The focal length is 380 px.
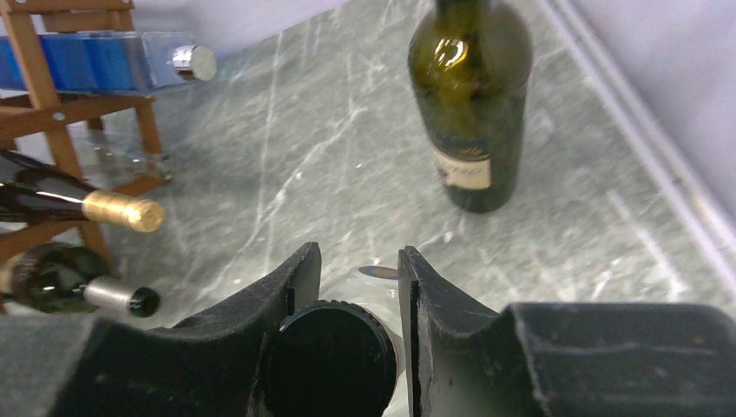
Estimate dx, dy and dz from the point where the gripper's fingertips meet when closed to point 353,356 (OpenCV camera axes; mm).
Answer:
(1, 17, -61)

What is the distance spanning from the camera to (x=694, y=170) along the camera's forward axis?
1.178 feet

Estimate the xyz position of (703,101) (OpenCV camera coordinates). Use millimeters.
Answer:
(293, -94, 332)

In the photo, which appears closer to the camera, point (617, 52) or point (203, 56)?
point (203, 56)

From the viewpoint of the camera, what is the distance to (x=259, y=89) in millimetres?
531

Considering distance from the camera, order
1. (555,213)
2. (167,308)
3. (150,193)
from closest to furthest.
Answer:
(555,213)
(167,308)
(150,193)

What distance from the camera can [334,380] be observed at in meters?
0.087

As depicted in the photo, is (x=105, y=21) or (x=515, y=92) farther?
(x=105, y=21)

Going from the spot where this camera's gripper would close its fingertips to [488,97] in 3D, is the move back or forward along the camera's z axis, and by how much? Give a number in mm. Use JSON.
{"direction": "forward", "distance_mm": 65}

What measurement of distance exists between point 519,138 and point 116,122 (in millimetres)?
528

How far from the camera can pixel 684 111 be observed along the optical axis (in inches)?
14.08

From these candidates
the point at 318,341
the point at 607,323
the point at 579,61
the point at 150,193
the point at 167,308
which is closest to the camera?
the point at 607,323

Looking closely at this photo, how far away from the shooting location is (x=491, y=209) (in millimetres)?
367

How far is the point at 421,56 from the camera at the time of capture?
0.715 ft

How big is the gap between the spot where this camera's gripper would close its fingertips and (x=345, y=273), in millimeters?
252

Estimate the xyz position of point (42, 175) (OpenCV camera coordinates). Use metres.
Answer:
(-0.308, -0.029, 0.346)

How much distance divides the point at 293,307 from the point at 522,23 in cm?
19.2

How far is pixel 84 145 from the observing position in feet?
1.673

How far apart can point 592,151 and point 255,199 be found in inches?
14.80

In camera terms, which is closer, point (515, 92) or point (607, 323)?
point (607, 323)

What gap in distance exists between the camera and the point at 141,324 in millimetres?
429

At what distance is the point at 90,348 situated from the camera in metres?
0.035

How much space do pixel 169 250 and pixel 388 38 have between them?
39.2 cm

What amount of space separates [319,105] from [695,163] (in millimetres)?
411

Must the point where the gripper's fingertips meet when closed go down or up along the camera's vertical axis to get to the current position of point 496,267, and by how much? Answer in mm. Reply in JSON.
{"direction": "down", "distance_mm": 38}

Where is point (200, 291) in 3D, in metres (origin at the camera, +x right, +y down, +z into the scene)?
(-0.204, 0.099, 0.438)

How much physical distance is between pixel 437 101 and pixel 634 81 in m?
0.317
